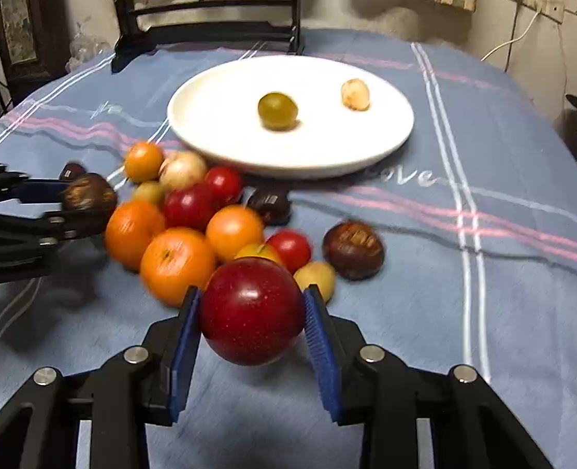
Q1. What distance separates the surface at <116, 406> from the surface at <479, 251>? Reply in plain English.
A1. From the surface at <116, 406> to the surface at <479, 251> it is 242 millimetres.

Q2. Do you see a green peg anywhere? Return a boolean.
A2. false

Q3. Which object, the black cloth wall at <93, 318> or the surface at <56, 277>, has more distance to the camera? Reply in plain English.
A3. There isn't a black cloth wall in this view.

